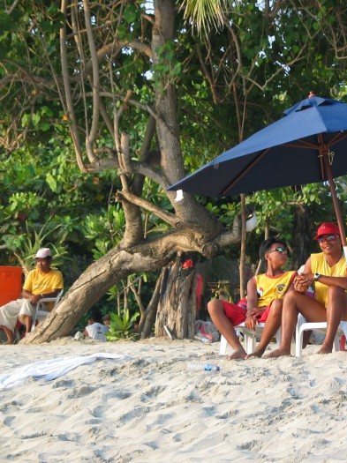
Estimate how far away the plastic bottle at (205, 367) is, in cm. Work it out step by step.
Edges: (186, 365), (220, 368)
Actual size ≈ 22.8 cm
Size in pixels = √((220 − 186)² + (368 − 365)²) = 34 px
Focal length ≈ 1730 px
Depth = focal length × actual size ÷ size in pixels = 1730 × 22.8 ÷ 34 = 1160.1 cm
